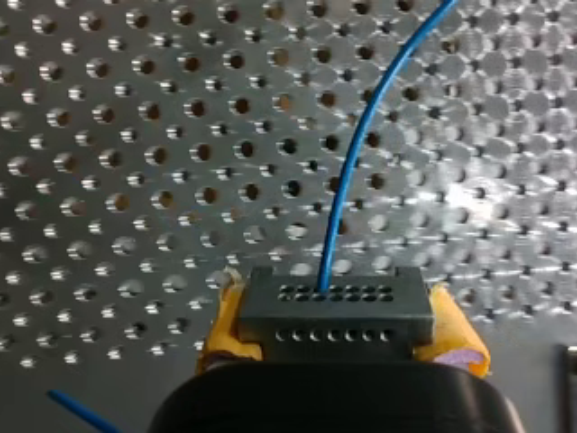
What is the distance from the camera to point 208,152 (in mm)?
256

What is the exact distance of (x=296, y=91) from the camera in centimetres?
25.3

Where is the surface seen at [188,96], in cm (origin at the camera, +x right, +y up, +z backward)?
(-4.5, 5.4, -25.2)

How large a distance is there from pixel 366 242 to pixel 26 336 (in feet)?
0.539

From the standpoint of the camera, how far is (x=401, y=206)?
10.16 inches

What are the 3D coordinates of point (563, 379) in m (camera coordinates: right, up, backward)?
(0.140, -0.083, -0.266)

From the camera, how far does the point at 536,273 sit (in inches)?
10.30

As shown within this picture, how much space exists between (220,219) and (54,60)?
0.100m

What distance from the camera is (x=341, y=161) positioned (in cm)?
25.5

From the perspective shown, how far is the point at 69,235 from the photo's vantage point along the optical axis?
25.6cm

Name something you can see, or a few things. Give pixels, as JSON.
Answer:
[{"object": "connector", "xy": [336, 302]}, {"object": "cable", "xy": [350, 168]}]

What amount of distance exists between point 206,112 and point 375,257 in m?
0.104

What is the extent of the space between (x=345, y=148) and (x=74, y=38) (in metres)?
0.129

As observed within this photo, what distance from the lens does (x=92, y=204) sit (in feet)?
0.838

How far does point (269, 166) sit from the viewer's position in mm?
257
